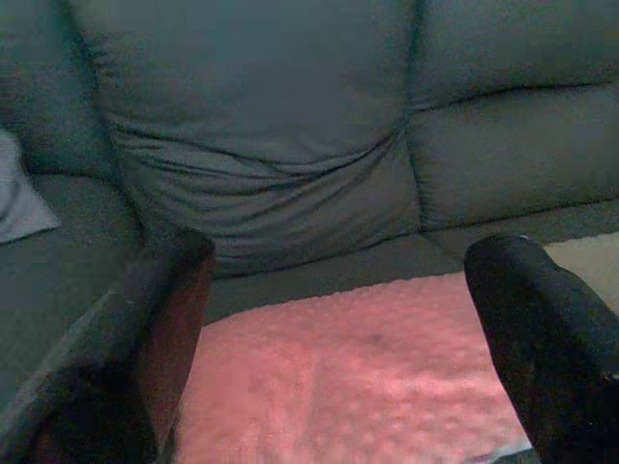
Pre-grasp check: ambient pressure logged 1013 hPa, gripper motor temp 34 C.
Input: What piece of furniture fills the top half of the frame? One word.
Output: Sofa
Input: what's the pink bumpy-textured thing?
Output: It looks like a soft textured blanket or throw.
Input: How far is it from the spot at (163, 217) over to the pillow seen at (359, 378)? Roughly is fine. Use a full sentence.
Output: Measured in 3D, the distance from the spot at (163, 217) to the pillow seen at (359, 378) is 362 millimetres.
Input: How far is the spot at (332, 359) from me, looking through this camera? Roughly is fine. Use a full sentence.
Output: The picture puts the spot at (332, 359) at a depth of 339 millimetres.
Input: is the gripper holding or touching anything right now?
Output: Nothing, jaws are open
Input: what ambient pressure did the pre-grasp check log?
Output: 1013 hPa
